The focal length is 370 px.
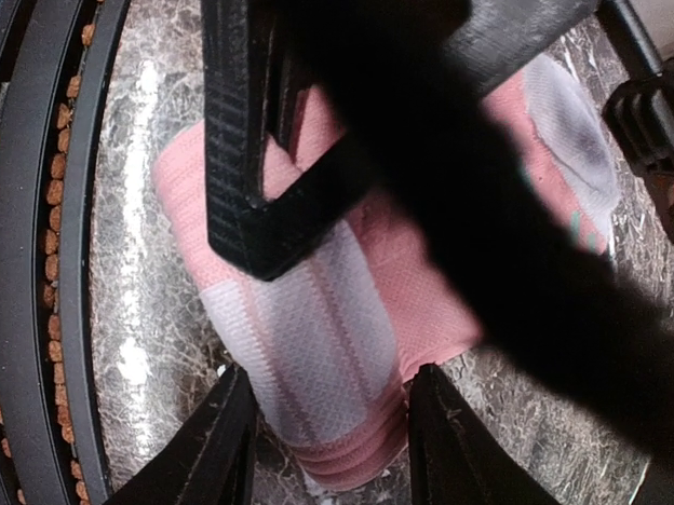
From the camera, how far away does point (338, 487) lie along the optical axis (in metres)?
0.078

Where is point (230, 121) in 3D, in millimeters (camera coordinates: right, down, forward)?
(-19, -23, 61)

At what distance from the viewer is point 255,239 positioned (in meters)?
0.069

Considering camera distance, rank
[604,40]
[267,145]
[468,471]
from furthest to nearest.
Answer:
[604,40], [267,145], [468,471]

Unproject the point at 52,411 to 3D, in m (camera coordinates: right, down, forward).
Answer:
(-0.095, 0.054, 0.091)

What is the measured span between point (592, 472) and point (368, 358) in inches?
7.93

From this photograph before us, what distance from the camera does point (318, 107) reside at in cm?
7.9

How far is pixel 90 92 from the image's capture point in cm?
9.1

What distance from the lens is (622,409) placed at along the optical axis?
0.534 feet

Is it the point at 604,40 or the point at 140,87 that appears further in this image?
the point at 604,40

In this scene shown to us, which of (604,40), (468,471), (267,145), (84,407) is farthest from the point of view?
(604,40)

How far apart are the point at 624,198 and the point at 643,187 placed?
27mm

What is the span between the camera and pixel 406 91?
5.0cm

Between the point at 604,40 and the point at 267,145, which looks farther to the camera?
the point at 604,40

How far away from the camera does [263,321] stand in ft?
0.237

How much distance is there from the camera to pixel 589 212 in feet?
0.414

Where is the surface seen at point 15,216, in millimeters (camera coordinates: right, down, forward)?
(-100, -11, 85)

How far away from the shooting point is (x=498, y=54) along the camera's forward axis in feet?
0.141

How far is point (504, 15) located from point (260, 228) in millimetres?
54

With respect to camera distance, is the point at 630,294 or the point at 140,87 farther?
the point at 630,294

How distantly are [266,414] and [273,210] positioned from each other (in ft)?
0.145

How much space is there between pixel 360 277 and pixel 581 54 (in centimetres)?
18.4

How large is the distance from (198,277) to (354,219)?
1.91 inches
